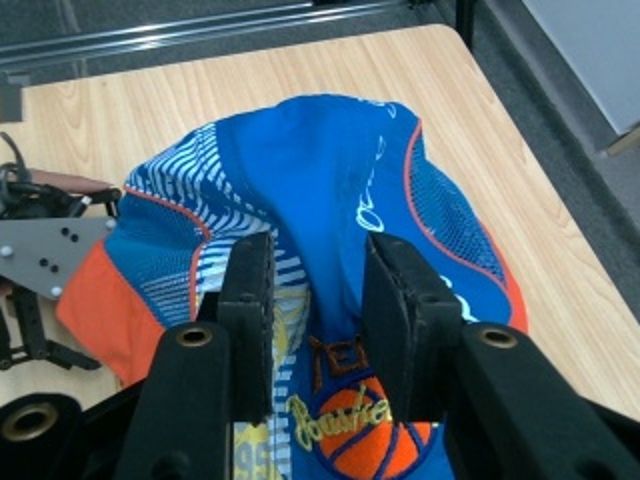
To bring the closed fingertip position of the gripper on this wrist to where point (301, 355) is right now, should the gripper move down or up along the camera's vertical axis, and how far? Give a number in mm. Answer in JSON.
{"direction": "down", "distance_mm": 24}

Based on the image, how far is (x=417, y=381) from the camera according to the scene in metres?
0.074

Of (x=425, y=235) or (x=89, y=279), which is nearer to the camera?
(x=425, y=235)

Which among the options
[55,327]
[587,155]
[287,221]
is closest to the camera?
[287,221]

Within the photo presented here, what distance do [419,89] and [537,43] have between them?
120.3 centimetres

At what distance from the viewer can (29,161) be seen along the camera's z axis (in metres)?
0.378

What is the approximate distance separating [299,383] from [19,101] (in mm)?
440

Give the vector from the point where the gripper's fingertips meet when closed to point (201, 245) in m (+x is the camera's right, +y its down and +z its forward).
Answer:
(-0.038, -0.005, 0.029)

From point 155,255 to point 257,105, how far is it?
0.337m

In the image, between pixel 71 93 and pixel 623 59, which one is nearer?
pixel 71 93

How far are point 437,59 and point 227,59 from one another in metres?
0.256

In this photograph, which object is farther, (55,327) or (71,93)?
(71,93)

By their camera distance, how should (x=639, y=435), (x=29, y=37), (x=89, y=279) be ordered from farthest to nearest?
1. (x=29, y=37)
2. (x=89, y=279)
3. (x=639, y=435)

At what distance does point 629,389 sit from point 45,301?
524 millimetres

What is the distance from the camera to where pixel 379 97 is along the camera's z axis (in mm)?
501

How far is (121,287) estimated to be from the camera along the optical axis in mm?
165

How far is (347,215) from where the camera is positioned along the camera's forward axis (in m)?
0.138

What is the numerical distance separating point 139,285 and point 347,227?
0.082 meters

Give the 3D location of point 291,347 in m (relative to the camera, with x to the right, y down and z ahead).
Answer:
(-0.008, 0.029, 0.116)

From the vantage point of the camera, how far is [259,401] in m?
0.075

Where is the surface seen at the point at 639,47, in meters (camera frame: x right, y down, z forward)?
(0.847, -0.516, 1.236)

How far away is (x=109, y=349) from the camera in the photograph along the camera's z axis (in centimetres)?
16.7

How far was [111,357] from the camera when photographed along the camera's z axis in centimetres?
16.7

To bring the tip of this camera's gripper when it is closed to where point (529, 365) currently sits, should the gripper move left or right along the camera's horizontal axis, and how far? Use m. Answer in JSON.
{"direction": "right", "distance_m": 0.031}

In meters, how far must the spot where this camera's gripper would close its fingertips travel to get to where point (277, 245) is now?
0.018

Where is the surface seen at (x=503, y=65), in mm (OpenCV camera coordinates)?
(597, -575, 1479)

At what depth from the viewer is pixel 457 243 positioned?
0.153 m
